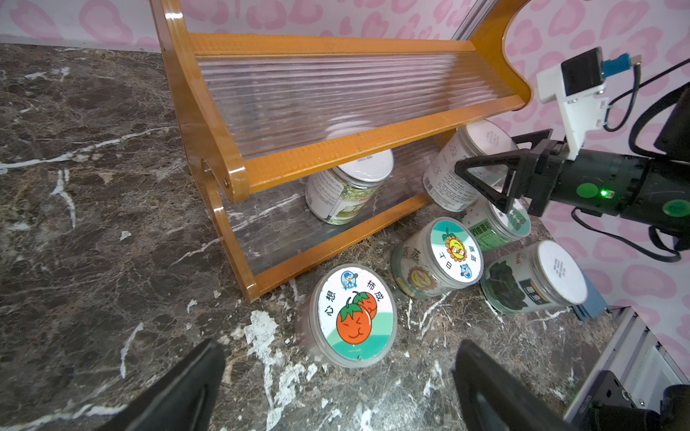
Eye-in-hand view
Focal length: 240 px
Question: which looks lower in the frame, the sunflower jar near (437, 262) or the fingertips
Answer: the fingertips

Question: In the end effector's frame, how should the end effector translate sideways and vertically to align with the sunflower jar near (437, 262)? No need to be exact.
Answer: 116 millimeters to the right, then 85 millimeters down

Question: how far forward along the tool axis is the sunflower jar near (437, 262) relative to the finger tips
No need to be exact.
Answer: 164 millimeters

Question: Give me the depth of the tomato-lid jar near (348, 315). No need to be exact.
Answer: 216 millimeters

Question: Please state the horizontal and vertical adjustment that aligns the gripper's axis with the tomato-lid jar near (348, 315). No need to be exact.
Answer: 10 millimeters to the right, then 84 millimeters down

